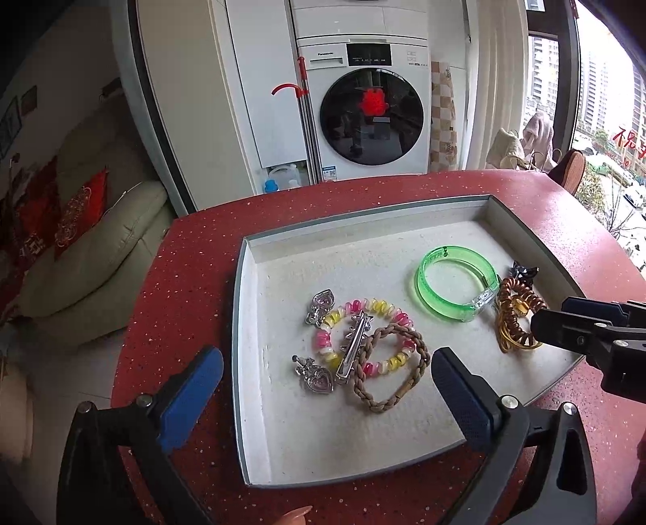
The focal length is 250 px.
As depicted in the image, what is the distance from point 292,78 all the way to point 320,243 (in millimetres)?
990

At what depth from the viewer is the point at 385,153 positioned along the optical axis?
1.09 metres

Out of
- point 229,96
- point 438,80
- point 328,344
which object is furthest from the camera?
point 438,80

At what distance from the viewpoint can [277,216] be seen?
1.041ft

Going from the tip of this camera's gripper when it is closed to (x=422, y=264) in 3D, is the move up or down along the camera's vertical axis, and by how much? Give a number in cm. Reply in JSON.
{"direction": "up", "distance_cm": 4.5}

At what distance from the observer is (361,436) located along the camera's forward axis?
133mm

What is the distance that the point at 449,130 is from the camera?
104.6 centimetres

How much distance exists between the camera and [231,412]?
0.15m

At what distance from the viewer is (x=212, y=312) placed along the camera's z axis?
0.726ft

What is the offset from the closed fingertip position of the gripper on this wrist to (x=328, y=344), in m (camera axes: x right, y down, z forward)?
(0.002, 0.014, 0.044)

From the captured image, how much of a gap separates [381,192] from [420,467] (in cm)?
32.2

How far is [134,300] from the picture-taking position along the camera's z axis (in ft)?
2.29

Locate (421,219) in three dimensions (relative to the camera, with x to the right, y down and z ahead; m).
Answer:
(0.104, -0.061, 0.253)

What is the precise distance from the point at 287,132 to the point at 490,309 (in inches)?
44.05

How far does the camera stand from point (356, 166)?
3.727 ft

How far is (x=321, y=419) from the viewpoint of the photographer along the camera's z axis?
144 millimetres

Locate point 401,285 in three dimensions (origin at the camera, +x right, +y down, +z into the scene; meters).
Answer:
(0.066, 0.008, 0.211)

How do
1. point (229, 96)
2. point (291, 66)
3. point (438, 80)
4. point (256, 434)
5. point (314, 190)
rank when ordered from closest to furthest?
point (256, 434), point (314, 190), point (229, 96), point (291, 66), point (438, 80)

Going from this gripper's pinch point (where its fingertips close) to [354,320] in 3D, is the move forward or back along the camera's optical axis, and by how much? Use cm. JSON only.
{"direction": "forward", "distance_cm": 5.8}

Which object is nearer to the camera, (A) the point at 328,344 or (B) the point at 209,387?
(B) the point at 209,387

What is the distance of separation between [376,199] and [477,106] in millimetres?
1092

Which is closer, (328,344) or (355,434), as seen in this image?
(355,434)

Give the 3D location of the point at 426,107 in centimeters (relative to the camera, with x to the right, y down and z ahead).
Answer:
(48.5, -81.1, 92.3)

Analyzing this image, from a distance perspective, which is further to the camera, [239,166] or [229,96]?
[239,166]

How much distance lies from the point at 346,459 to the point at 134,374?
21.0cm

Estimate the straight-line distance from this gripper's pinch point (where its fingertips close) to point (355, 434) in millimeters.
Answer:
69

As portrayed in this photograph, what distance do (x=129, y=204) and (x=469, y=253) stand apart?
928mm
